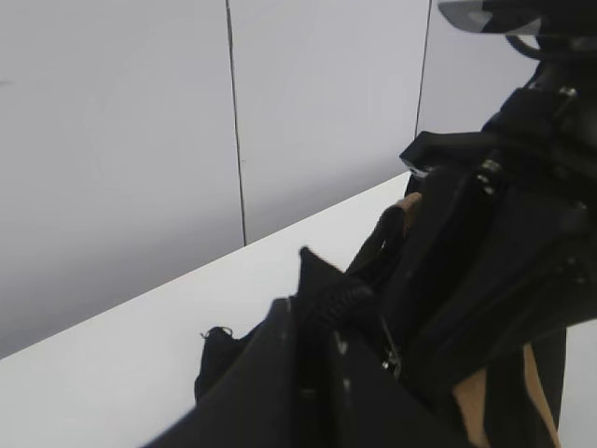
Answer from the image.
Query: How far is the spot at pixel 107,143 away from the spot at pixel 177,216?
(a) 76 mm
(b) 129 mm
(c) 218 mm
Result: b
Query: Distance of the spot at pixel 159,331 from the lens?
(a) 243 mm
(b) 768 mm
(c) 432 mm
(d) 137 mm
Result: c
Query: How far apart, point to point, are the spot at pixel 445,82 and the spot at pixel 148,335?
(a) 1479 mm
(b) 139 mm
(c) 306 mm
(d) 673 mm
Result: d
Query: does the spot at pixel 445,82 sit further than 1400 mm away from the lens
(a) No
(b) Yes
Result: a
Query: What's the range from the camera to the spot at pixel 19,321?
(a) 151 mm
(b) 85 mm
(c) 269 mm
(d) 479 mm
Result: d
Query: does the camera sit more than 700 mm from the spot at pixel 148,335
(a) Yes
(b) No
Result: b
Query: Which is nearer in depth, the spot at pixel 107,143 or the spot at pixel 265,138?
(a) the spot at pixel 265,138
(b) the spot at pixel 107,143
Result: b
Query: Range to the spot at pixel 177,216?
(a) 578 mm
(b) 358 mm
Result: a
